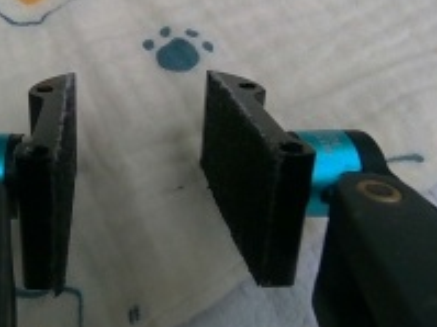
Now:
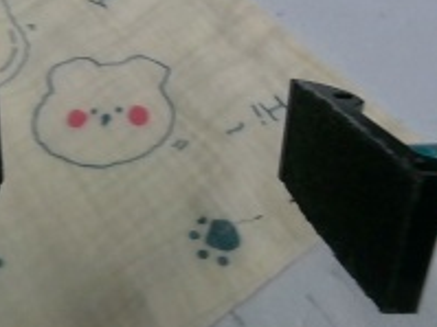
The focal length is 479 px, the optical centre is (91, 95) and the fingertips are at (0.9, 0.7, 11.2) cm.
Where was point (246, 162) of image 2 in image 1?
out of view
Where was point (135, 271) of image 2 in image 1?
[396, 74]
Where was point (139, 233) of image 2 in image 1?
[391, 39]
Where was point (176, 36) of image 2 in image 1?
out of view
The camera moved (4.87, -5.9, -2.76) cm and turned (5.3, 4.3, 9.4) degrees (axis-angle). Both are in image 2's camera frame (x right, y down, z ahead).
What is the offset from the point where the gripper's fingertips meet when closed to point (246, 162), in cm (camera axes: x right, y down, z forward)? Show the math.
Same point in image 1: out of view, so can't triangulate
Estimated depth ~ 16.3 cm
Right of the camera = (x - centre x) * depth / focal length = (246 - 91) * 16.3 / 479 = 5.3 cm
Down from the camera = (y - centre y) * depth / focal length = (162 - 95) * 16.3 / 479 = 2.3 cm
From the fingertips = (right, down, depth) - fingertips = (5.3, 2.3, 16.3) - (0.9, 0.7, 11.2) = (4.4, 1.6, 5.1) cm
Between the fingers? no
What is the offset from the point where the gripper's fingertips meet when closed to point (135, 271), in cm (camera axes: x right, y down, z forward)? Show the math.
Same point in image 1: (396, 74)
Lens distortion: small
With the camera's turn undone = (396, 74) rotated by (-5.3, -4.3, -9.4) degrees = (343, 74)
Disparity in x = 343 - 135 = 208 px
Pixels from centre = 343 - 91 = 252 px
Depth = (focal length * move right - pixels from centre * move ahead) / disparity = (479 * 4.87 - 252 * (-2.76)) / 208 = (2332.73 - (-695.52)) / 208 = 3028.25 / 208 = 14.6 cm
Right of the camera = (x - centre x) * depth / focal length = (135 - 91) * 14.6 / 479 = 1.3 cm
Down from the camera = (y - centre y) * depth / focal length = (271 - 95) * 14.6 / 479 = 5.4 cm
From the fingertips = (right, down, depth) - fingertips = (1.3, 5.4, 14.6) - (0.9, 0.7, 11.2) = (0.4, 4.7, 3.4) cm
Between the fingers? no
